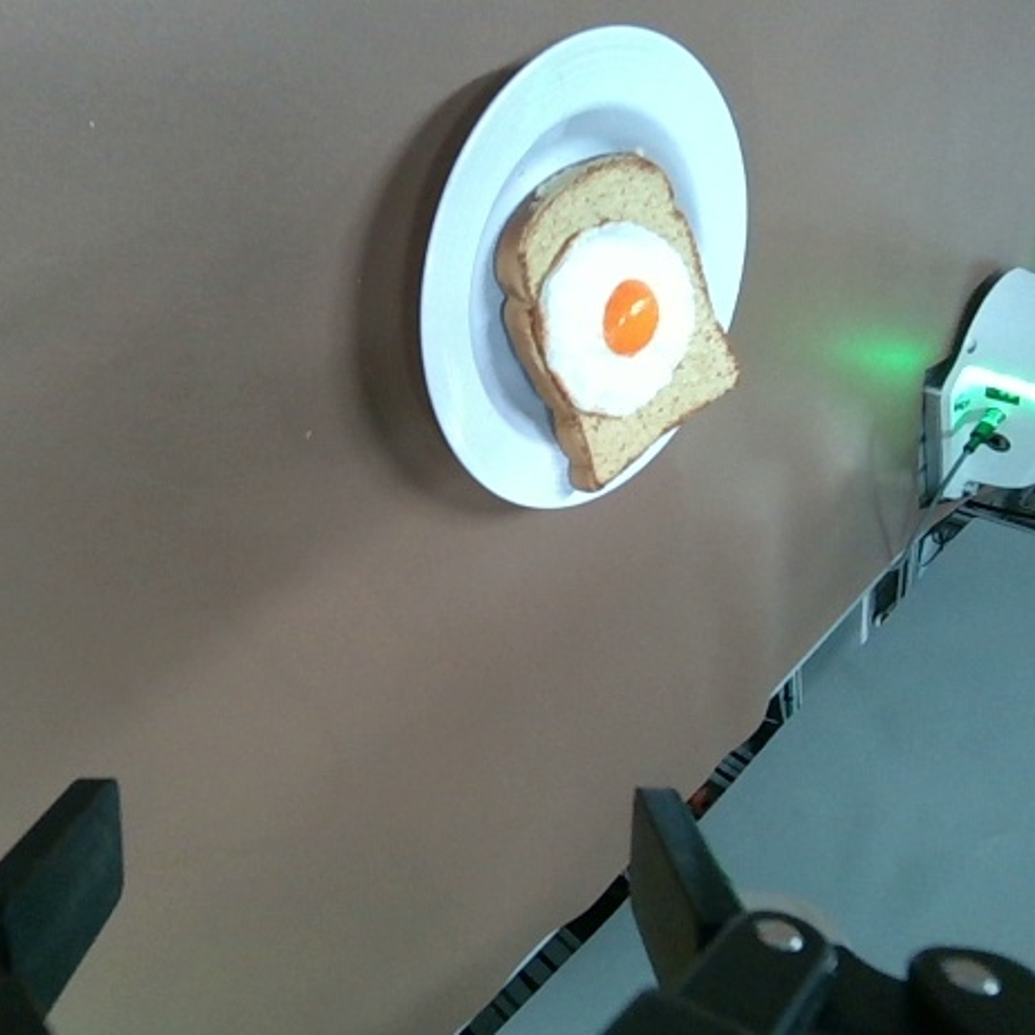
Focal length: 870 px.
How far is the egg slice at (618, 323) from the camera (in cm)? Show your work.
Physical span: about 9.0 cm
Edge pixels: (618, 222), (618, 415)
Span in the image = 415 - 222 = 193 px
Distance = focal length * physical span / span in the image = 870 * 9.0 / 193 = 40.6 cm
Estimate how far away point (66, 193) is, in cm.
28.2
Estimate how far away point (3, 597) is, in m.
0.313
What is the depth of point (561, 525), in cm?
50.3
